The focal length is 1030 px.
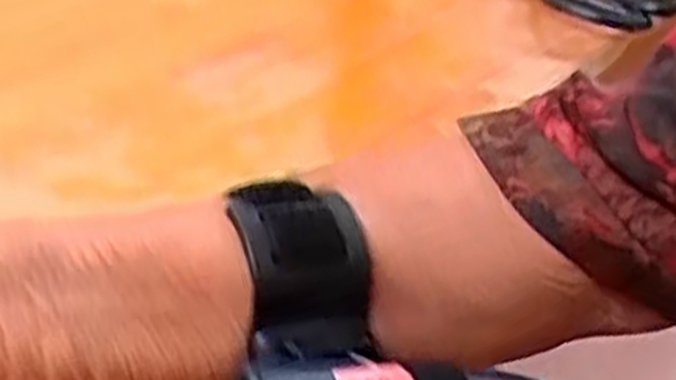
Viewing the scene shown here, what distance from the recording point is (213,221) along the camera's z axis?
0.972ft

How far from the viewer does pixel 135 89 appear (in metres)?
0.59

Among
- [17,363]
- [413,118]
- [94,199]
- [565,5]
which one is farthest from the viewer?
[565,5]

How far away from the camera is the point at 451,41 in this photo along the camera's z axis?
2.137ft

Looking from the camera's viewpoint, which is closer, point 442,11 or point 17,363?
point 17,363

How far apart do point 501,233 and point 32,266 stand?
137 mm

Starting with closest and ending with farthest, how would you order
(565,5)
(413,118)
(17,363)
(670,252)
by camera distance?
(17,363), (670,252), (413,118), (565,5)

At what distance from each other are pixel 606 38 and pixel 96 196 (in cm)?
32.5

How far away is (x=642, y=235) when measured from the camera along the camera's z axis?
0.976 ft

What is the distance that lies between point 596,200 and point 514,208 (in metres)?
0.03

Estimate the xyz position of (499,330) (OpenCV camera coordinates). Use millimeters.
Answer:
(50, 44, 317)

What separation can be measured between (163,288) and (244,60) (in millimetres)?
359

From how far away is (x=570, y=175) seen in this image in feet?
1.02

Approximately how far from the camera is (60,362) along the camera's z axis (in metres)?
0.27

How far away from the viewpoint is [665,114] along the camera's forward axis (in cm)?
29.0

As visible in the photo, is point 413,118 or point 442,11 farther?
point 442,11

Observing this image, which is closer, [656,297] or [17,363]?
[17,363]

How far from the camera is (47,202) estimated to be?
52.9cm

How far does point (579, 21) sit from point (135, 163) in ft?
0.98

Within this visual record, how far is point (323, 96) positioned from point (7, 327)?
351mm

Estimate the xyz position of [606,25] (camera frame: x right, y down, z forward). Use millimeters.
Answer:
(171, -105, 656)

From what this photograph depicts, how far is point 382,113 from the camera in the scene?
599mm

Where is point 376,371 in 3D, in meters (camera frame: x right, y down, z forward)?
(0.010, 0.049, 0.278)
